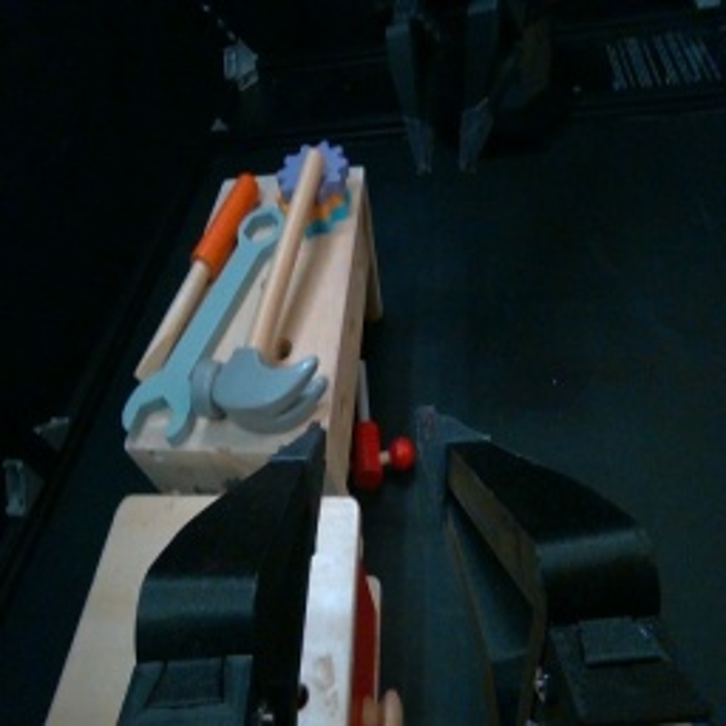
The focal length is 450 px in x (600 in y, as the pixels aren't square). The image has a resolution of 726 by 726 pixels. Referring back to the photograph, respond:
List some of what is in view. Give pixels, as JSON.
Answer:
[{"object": "hammer", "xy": [256, 361]}, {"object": "wrench", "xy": [199, 347]}]

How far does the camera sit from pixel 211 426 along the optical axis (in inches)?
8.71

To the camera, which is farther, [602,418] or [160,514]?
[602,418]

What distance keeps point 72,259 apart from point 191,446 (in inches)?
10.53

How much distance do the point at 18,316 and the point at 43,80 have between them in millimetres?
153

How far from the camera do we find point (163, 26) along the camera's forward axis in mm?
501

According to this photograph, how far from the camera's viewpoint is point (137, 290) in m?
0.45

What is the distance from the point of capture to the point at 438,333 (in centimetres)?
37.4

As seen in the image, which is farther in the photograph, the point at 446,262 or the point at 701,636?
the point at 446,262

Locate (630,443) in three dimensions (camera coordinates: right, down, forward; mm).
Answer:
(187, 41, 309)

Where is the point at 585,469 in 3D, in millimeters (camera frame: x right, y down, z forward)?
(153, 54, 306)

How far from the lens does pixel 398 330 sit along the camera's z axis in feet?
1.25

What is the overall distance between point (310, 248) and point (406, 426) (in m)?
0.13

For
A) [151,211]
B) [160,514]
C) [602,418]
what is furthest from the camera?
[151,211]

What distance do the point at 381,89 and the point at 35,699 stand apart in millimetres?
566

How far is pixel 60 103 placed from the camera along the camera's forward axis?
386 mm

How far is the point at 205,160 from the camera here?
0.55m

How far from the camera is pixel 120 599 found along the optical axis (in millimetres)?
204
